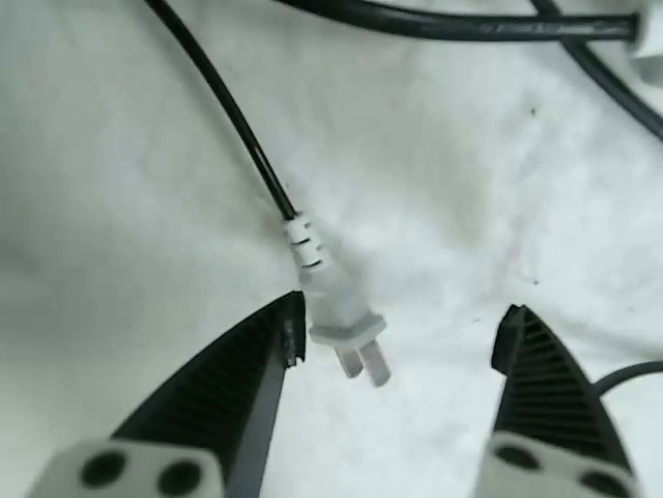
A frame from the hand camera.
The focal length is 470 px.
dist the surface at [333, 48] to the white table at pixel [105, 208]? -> 7.6 cm
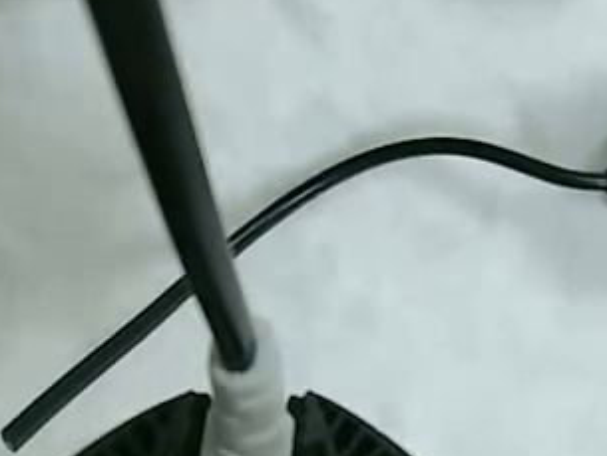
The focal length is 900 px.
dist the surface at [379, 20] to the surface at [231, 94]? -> 3.0 cm
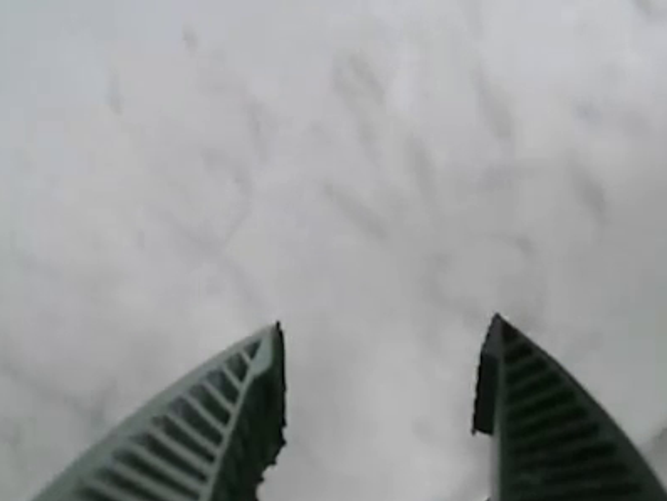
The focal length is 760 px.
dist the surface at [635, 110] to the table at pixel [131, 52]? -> 11.8 cm
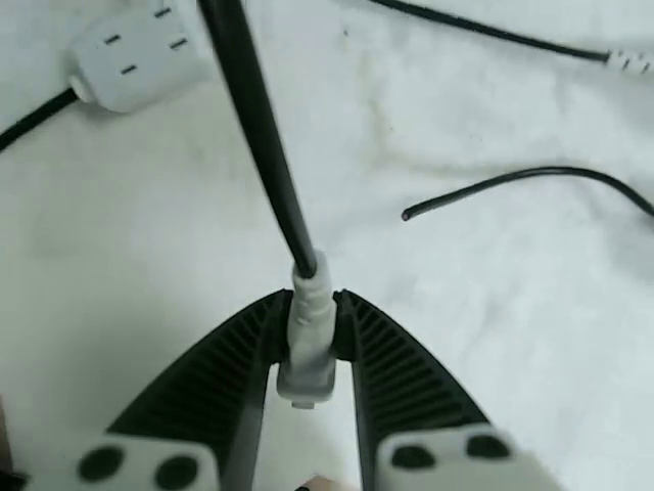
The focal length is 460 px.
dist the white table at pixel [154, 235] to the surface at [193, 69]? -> 7.4 cm
